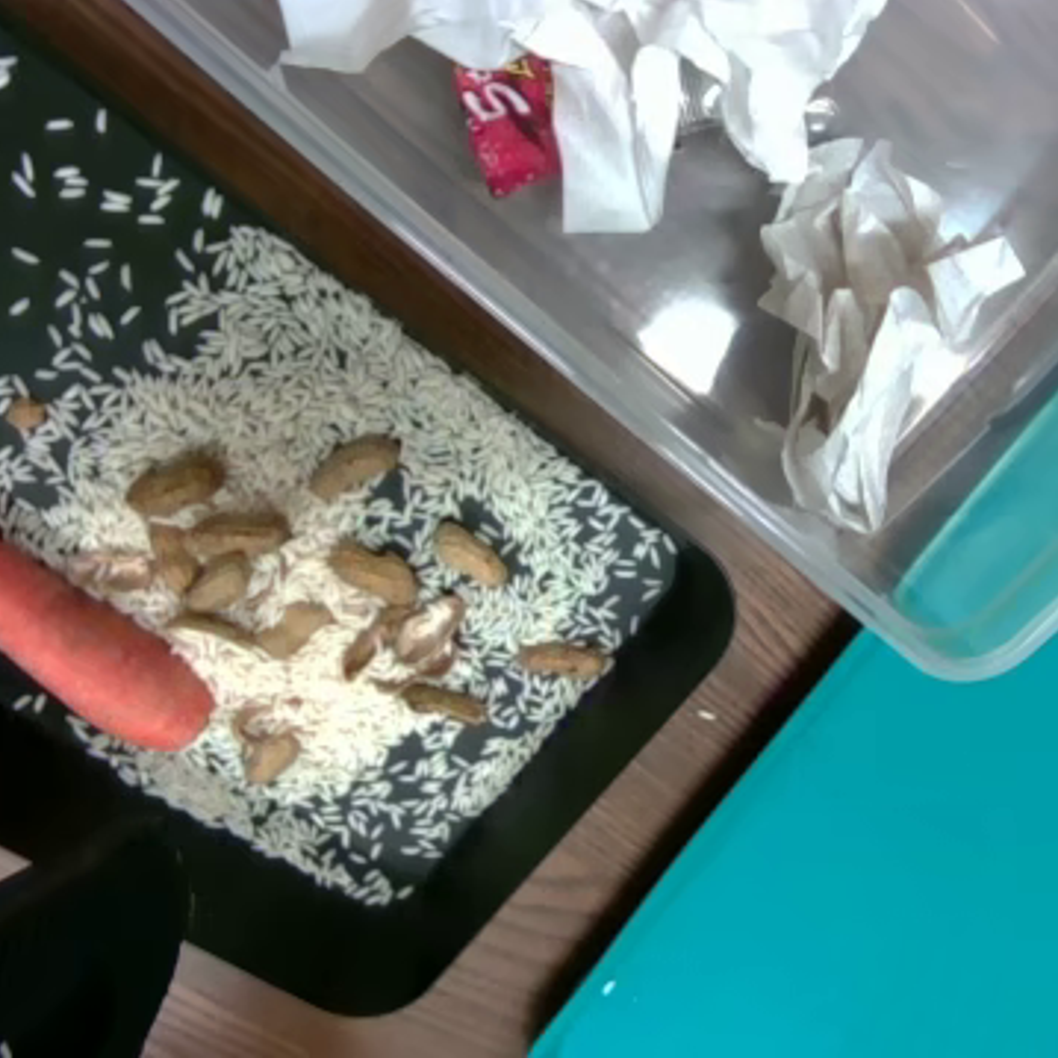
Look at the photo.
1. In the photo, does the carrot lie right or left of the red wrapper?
Left
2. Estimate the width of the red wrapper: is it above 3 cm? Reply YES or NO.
NO
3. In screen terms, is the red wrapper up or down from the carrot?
Up
